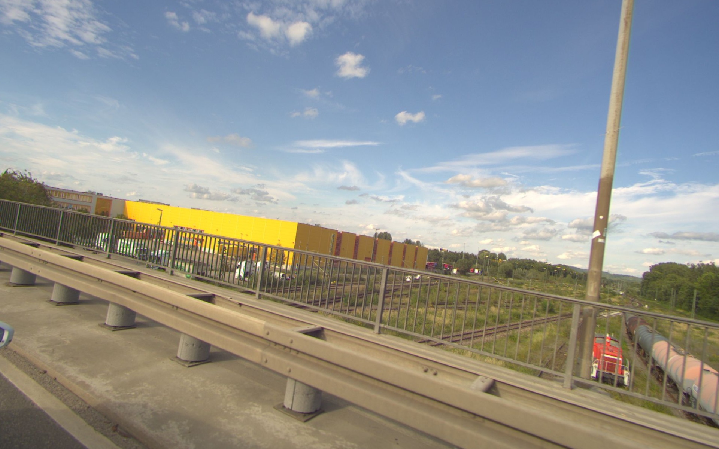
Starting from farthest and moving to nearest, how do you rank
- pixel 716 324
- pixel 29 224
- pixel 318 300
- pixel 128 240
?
1. pixel 318 300
2. pixel 29 224
3. pixel 128 240
4. pixel 716 324

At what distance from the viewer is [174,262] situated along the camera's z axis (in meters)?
7.99

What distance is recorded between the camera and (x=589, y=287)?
439 cm

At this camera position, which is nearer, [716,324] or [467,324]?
[716,324]

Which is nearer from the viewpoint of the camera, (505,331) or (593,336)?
(593,336)

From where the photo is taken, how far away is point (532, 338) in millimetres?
54288

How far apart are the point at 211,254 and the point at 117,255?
3.20 meters

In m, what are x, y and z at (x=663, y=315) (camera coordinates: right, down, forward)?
(3.10, 0.80, 3.79)

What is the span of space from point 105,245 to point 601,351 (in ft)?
144

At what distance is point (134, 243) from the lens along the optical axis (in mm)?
8708

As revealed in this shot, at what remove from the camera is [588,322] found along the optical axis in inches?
171

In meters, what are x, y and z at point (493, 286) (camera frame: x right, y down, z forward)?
(1.68, 0.63, 4.69)

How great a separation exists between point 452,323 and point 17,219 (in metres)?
51.3

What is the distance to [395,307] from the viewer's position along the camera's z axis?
218 ft

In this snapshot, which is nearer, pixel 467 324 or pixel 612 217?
pixel 612 217

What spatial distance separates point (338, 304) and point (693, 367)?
42356 mm

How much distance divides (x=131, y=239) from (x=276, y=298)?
4713 cm

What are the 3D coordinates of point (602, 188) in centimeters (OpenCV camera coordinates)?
(289, -54, 443)

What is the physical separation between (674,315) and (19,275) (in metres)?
8.25

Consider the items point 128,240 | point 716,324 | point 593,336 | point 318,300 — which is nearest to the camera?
point 716,324

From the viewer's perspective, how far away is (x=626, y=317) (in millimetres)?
3924

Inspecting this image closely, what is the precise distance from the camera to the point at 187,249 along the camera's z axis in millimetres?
7896

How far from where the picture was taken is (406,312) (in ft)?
185
